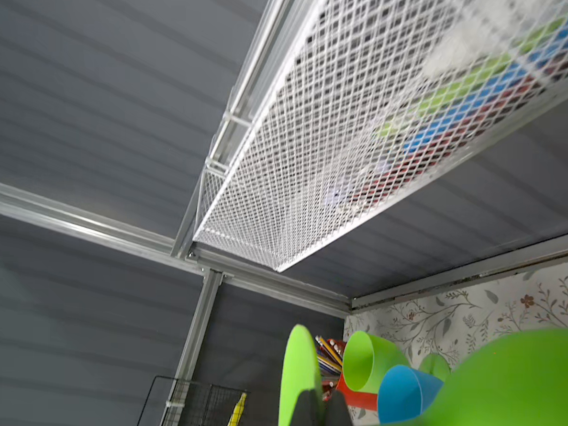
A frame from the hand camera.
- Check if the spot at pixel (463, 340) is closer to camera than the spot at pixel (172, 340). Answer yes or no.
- Yes
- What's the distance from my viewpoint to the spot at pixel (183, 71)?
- 34.0 cm
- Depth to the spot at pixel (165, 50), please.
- 32.3 cm
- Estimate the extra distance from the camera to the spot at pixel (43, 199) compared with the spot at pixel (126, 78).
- 34.1 cm
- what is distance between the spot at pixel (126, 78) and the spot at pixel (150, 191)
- 24.8 cm
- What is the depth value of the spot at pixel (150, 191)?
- 58.7 cm
